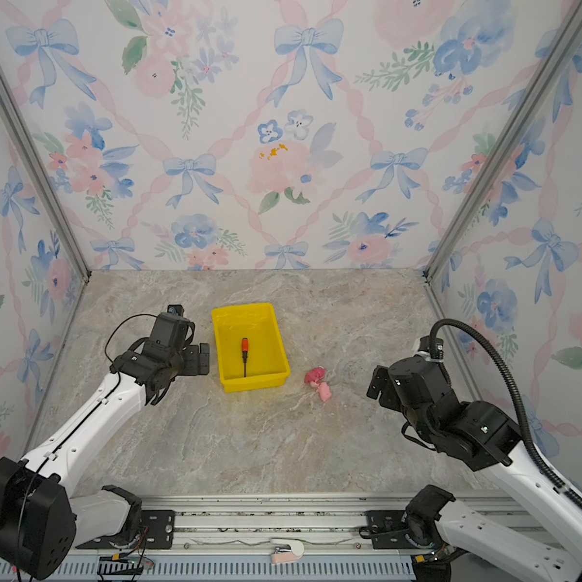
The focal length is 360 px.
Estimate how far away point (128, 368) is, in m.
0.57
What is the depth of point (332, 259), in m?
1.23
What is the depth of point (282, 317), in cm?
111.1
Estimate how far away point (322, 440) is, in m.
0.88
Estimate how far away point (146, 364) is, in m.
0.58
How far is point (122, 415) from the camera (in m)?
0.53
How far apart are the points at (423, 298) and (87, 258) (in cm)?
111.1
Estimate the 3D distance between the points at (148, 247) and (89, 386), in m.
0.48
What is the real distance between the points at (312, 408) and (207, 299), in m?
0.47
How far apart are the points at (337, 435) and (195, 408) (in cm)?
36.0
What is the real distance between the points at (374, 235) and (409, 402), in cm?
73.2
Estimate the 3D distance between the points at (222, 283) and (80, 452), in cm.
80.7
